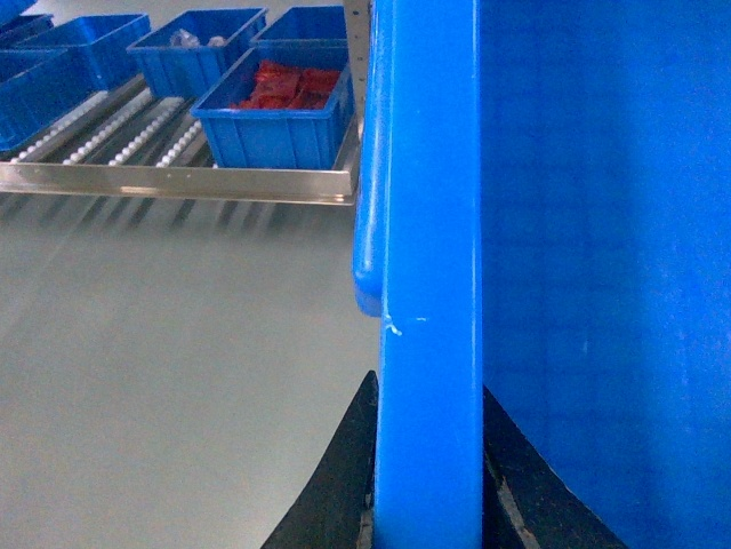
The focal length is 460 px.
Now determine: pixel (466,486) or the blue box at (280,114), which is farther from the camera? blue box at (280,114)
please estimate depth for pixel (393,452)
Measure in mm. 65
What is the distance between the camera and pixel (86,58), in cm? 160.8
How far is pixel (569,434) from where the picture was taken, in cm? 20.8
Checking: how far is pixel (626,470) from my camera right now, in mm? 203
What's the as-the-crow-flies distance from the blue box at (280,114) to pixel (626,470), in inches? 43.0
